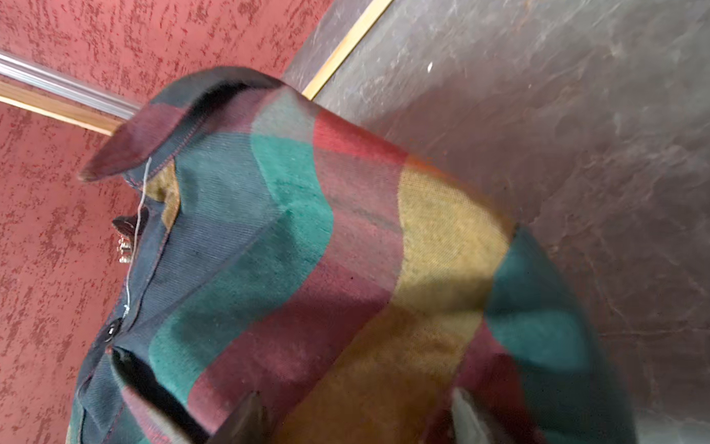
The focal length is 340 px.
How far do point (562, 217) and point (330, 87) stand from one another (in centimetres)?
37.8

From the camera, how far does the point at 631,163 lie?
0.566ft

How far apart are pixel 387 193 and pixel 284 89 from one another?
0.213ft

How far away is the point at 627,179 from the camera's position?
0.173 metres

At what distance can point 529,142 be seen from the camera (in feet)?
0.724

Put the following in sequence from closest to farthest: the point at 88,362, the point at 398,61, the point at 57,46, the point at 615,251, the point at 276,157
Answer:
the point at 276,157 < the point at 615,251 < the point at 88,362 < the point at 398,61 < the point at 57,46

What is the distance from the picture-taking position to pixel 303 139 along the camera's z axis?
128 millimetres

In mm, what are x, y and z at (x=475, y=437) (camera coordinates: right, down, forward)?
(27, 45, 77)

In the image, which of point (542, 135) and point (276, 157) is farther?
point (542, 135)

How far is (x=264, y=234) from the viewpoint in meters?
0.155

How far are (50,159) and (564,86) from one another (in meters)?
0.927

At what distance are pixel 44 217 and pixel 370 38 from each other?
2.393 ft

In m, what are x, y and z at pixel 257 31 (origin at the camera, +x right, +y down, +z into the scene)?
(-0.183, -0.332, 0.637)

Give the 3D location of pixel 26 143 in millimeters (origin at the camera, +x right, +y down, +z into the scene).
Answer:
(-677, -150, 706)

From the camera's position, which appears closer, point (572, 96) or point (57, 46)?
point (572, 96)

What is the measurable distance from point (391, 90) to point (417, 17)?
0.242 feet

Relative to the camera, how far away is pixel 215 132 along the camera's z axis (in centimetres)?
16.1

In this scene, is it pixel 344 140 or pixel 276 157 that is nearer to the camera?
pixel 344 140

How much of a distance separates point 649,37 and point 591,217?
0.305ft

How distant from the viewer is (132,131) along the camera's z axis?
16.7 cm

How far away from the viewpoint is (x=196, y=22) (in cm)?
62.2

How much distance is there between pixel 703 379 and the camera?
0.136m

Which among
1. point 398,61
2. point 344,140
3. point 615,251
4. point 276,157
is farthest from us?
point 398,61
